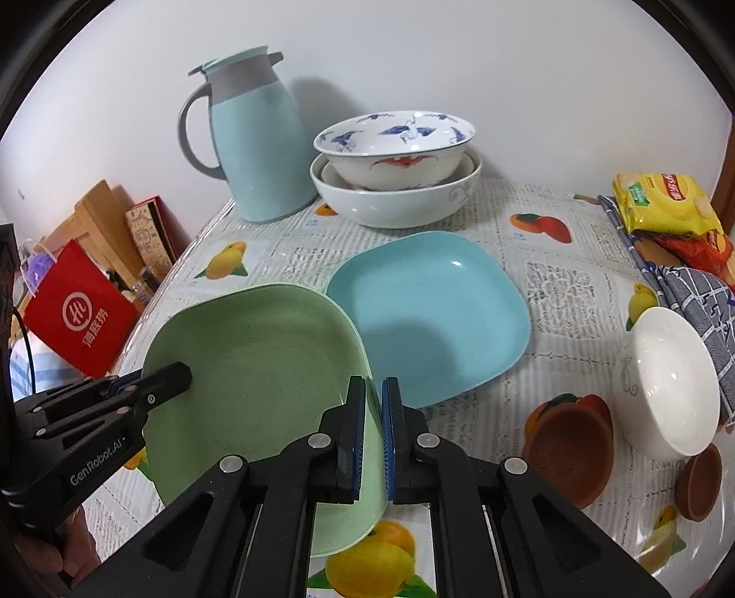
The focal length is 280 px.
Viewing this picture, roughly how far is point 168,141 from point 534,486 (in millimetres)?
687

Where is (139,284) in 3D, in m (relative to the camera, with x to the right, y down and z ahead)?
(-0.546, -0.069, 0.493)

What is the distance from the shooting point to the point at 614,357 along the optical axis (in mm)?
178

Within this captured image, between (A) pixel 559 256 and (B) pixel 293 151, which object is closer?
(A) pixel 559 256

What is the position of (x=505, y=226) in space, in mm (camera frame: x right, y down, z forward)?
(151, -100, 287)

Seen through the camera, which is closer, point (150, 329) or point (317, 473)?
point (317, 473)

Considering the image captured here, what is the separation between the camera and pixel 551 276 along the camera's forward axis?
0.773 feet

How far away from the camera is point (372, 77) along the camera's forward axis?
288 mm

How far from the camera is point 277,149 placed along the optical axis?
0.287 m

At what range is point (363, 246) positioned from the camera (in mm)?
289

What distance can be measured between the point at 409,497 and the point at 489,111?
16.89 inches

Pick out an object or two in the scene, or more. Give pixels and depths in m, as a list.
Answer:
- square blue plate (437, 318): 0.221 m
- tabletop (551, 285): 0.229 m
- square green plastic plate (257, 368): 0.155 m

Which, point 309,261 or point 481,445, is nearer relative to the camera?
point 481,445

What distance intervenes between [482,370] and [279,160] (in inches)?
12.53

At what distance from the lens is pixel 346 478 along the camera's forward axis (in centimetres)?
6.5

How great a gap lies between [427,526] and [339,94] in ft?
1.592

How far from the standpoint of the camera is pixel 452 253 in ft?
0.780

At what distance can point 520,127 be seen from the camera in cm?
29.7
